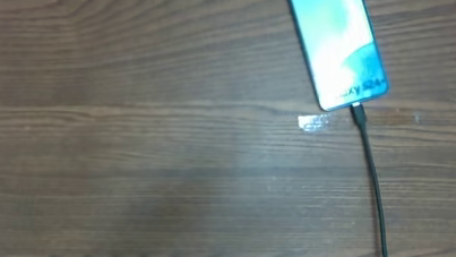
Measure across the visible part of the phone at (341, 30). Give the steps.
Real span ≈ 7.6 cm
Edge pixels: (302, 42), (371, 22)
Span in the image = √((371 - 302)² + (42 - 22)²) = 72 px
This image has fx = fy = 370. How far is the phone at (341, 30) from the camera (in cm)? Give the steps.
Distance from the camera = focal length · real span / span in the image = 370 · 7.6 / 72 = 39.1 cm
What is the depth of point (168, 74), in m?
0.397
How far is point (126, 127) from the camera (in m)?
0.397
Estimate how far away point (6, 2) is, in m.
0.396
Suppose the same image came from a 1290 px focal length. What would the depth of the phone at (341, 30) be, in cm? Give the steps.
Distance from the camera = focal length · real span / span in the image = 1290 · 7.6 / 72 = 136.2 cm
